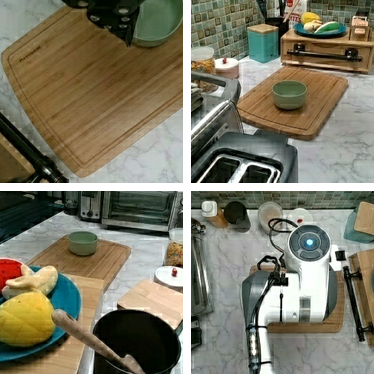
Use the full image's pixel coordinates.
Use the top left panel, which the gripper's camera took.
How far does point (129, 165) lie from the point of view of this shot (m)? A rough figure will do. Around 0.43 m.
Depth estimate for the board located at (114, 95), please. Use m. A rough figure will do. Around 0.43 m.
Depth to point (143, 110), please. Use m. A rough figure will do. Around 0.42 m.
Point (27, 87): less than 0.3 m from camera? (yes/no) No.
